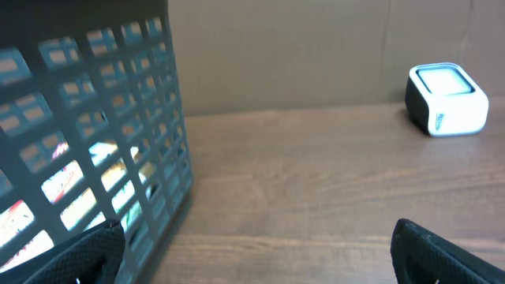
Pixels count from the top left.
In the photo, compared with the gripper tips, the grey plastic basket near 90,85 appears higher.
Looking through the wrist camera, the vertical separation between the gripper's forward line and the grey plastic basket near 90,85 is 3 centimeters up.
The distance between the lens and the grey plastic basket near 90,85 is 18 centimeters.
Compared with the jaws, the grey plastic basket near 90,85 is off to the left.
